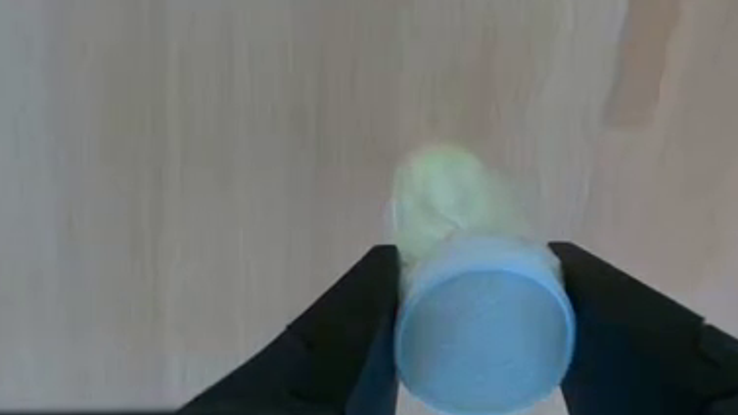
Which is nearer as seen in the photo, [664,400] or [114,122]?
[664,400]

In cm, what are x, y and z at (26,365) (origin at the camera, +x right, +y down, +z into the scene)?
(-8.6, 3.9, 16.7)

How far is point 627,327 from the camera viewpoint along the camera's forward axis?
74mm

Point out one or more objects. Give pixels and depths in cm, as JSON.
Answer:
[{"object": "yellow medicine bottle", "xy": [459, 241], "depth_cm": 9.6}]

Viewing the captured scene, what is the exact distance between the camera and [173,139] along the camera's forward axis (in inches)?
5.78

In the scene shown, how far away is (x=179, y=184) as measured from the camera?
151 mm

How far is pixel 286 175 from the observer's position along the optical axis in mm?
151

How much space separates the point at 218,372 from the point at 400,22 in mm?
100

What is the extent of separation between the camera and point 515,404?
0.09 meters

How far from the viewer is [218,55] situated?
0.14 meters

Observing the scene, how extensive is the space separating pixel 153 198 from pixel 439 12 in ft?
0.26

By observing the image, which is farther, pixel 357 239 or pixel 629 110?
pixel 629 110

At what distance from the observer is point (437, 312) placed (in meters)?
0.09

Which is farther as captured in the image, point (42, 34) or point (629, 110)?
point (629, 110)

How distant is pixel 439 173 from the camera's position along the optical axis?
14.4 centimetres

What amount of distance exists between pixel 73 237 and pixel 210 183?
3.6 centimetres

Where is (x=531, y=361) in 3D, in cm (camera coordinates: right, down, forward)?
(2.3, 2.2, 9.1)
